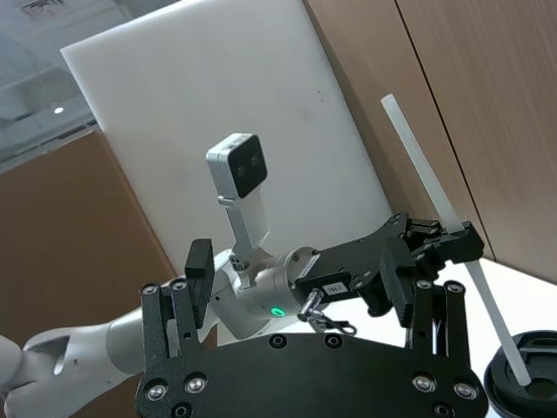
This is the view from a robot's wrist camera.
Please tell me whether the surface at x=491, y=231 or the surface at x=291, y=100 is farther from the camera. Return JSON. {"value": "surface at x=291, y=100"}
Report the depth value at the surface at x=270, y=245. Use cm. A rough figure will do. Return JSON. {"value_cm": 96}
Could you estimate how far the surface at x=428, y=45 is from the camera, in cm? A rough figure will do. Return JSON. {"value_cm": 54}
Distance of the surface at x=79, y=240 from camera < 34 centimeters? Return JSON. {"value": false}
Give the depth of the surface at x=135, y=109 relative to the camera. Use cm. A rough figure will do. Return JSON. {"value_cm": 82}
